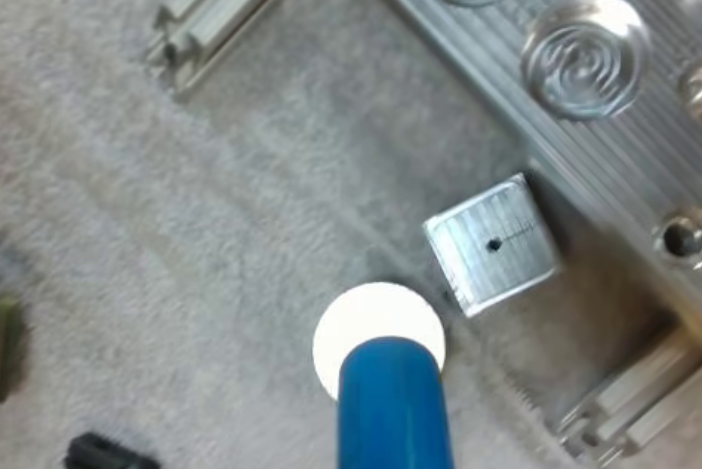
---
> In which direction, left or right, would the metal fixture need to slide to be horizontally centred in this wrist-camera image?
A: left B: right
A
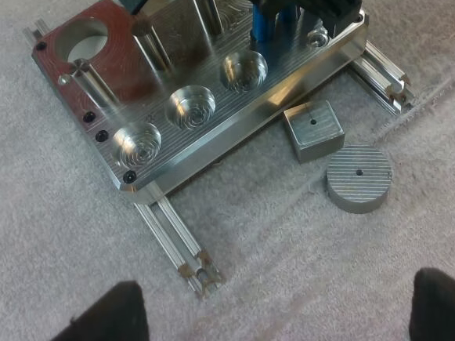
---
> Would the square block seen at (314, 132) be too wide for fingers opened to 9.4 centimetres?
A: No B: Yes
A
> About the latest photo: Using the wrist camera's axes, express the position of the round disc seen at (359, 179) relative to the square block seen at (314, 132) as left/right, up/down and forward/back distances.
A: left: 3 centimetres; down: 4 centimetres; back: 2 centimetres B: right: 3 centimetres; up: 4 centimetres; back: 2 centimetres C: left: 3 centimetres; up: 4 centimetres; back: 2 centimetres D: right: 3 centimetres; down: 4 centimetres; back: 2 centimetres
D
